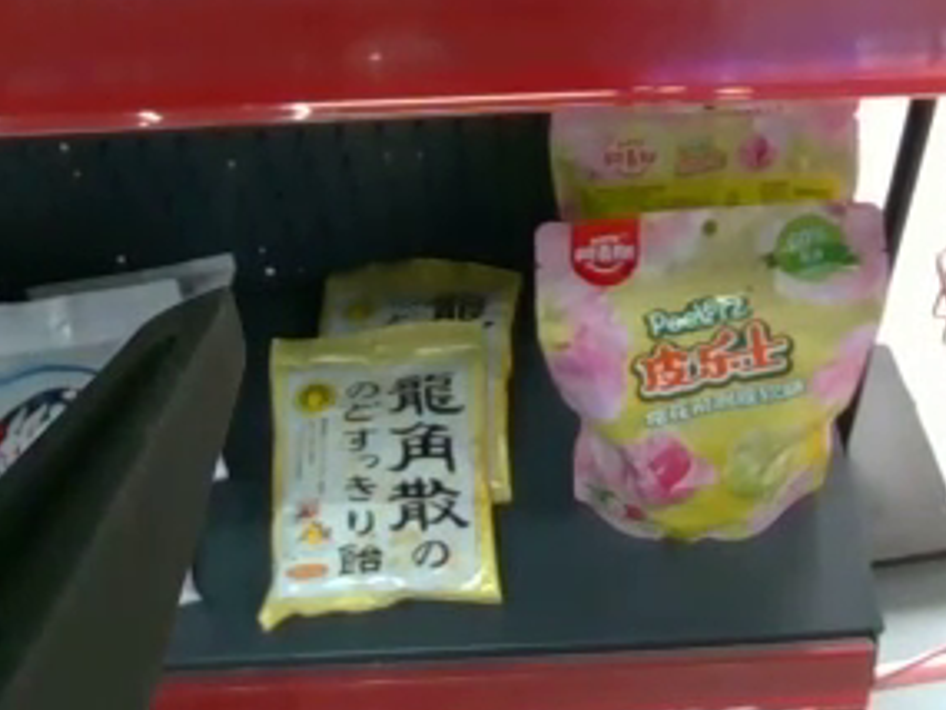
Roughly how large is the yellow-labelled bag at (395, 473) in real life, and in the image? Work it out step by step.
Actual span ≈ 12.2 cm
Edges: (273, 479), (482, 469)
Apparent span = √((482 − 273)² + (479 − 469)²) = 209 px
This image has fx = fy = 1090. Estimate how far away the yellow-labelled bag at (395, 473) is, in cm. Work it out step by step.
Depth = focal length × actual span ÷ apparent span = 1090 × 12.2 ÷ 209 = 63.6 cm
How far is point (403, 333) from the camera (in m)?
0.677
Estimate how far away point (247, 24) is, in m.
0.268
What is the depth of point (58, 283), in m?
0.754
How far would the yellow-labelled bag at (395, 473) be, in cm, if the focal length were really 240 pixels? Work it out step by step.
Depth = focal length × actual span ÷ apparent span = 240 × 12.2 ÷ 209 = 14.0 cm
